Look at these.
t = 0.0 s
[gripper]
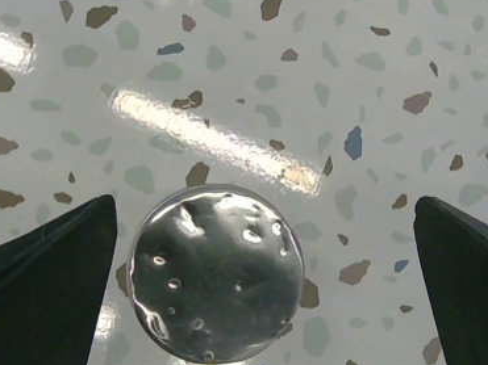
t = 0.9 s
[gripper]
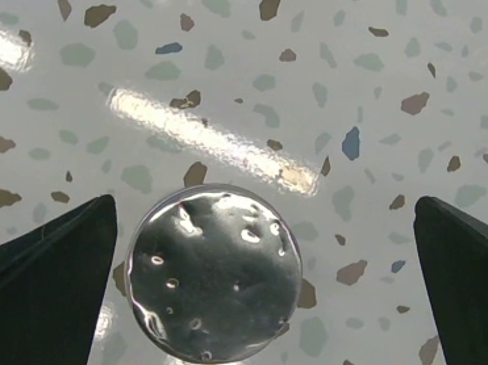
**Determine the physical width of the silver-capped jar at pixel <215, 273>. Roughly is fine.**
About 56 millimeters

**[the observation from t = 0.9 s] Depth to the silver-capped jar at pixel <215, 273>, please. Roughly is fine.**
About 164 millimeters

